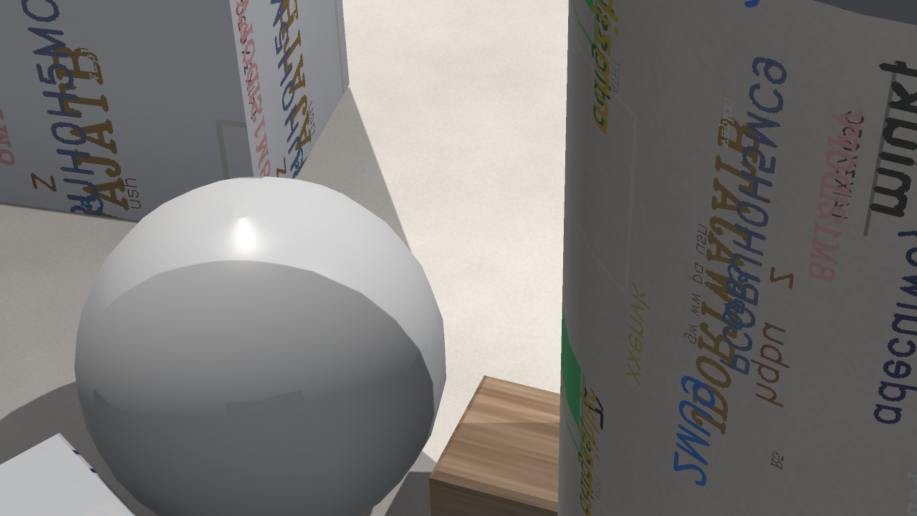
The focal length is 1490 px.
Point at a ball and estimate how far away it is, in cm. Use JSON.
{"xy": [260, 354], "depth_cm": 23.8}
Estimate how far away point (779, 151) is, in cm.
13.3
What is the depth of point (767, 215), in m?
0.138
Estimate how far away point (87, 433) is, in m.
0.305
